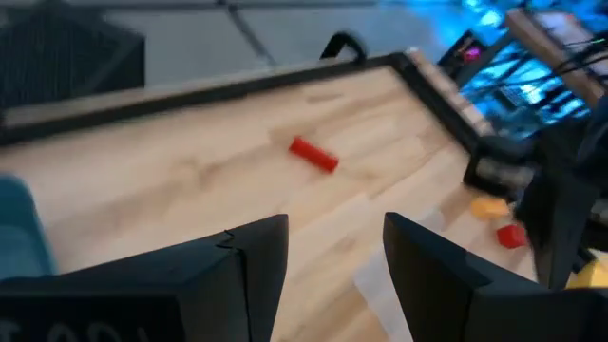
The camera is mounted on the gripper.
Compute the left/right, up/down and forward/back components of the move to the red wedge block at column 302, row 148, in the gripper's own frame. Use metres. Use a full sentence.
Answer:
Move the gripper 0.018 m to the left, 0.067 m down and 0.353 m forward.
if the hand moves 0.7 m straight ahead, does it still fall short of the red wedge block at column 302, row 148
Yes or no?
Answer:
no
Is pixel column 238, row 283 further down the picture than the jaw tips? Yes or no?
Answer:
Yes.
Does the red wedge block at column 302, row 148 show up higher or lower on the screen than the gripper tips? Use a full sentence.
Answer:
In the photo, the red wedge block at column 302, row 148 appears higher than the gripper tips.
